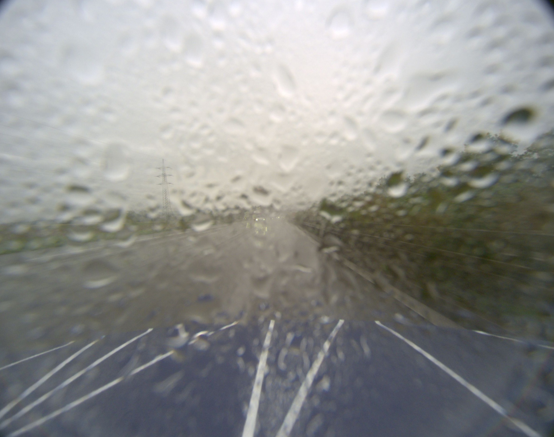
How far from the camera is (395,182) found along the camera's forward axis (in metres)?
52.9

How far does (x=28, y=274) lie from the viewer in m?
6.40

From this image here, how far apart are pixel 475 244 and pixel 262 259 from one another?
5074mm

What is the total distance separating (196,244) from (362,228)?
9.25 meters

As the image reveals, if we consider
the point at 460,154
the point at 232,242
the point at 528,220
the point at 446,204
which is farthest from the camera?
the point at 460,154

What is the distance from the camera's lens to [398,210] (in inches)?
342

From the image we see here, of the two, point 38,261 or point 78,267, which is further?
point 38,261

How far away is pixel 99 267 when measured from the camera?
7.18 meters

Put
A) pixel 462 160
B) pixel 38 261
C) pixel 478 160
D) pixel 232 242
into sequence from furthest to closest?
pixel 462 160
pixel 478 160
pixel 232 242
pixel 38 261

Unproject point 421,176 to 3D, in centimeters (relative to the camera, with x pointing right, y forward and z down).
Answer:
(3172, 4563, -920)

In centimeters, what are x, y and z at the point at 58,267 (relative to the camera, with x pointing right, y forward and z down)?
(-819, 746, 182)

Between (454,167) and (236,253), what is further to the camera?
(454,167)

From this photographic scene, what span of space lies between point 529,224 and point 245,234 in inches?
645

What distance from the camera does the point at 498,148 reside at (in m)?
27.0

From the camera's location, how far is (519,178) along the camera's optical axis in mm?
26421

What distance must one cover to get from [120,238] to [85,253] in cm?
804

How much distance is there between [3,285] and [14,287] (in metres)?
0.57

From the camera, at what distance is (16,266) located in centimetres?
766

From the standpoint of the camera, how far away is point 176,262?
754 cm

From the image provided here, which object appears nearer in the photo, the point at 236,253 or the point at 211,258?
the point at 211,258

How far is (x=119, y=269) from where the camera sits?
6.71 m

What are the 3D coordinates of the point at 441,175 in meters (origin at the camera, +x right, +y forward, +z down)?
(28.45, 35.89, -7.43)

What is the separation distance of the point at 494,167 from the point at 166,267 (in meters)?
41.4
